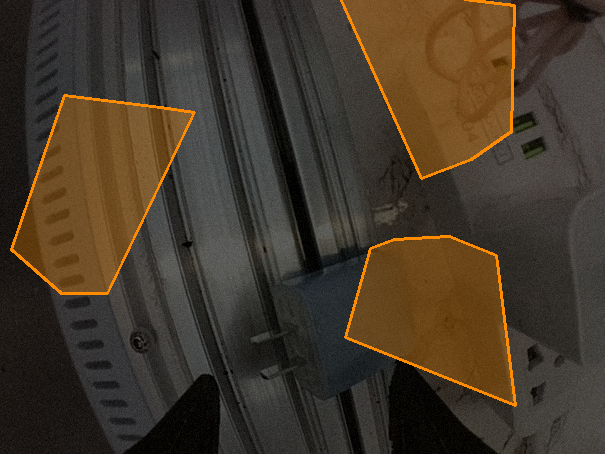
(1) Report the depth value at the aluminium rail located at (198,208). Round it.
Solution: about 13 centimeters
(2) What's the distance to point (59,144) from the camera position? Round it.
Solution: about 13 centimeters
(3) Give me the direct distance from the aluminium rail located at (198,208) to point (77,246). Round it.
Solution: about 7 centimeters
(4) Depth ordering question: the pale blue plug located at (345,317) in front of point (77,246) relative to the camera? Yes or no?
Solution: yes
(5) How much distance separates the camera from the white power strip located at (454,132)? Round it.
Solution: about 9 centimeters
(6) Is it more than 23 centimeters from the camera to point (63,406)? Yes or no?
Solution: no
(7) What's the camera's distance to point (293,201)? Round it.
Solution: about 12 centimeters
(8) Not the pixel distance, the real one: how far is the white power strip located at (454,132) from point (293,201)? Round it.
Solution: about 6 centimeters
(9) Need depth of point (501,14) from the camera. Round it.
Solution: about 12 centimeters
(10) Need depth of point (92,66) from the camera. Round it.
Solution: about 13 centimeters
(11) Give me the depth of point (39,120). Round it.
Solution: about 13 centimeters
